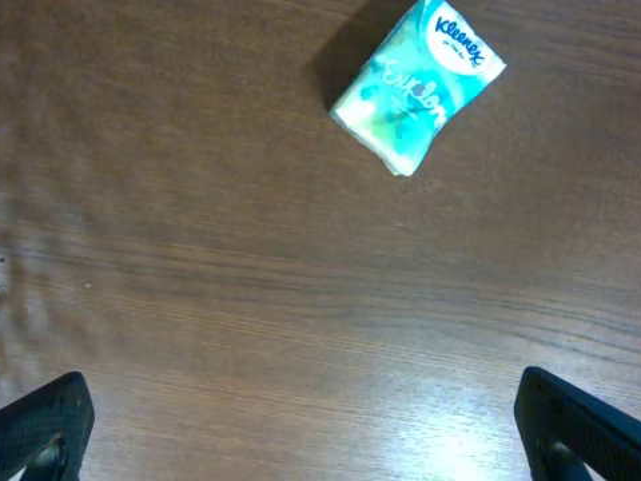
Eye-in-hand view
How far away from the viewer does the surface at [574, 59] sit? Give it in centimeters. about 24.3 cm
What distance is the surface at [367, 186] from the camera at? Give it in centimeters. about 25.2 cm
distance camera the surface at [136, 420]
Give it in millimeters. about 279 mm
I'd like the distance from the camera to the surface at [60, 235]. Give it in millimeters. about 248 mm
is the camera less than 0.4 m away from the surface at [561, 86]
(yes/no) yes
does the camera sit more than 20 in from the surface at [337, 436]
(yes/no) no
